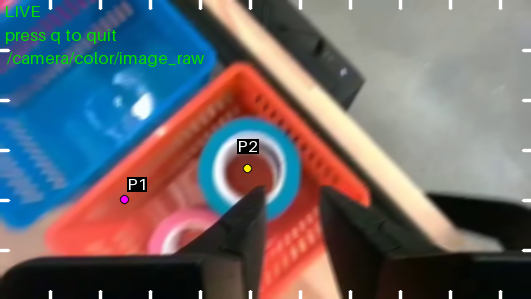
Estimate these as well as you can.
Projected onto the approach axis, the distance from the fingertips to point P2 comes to 8.8 centimetres.
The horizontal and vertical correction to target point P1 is 10.9 centimetres to the left and 3.9 centimetres down.
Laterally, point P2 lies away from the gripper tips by 2.8 centimetres to the left.
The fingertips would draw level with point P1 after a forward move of 6.1 centimetres.
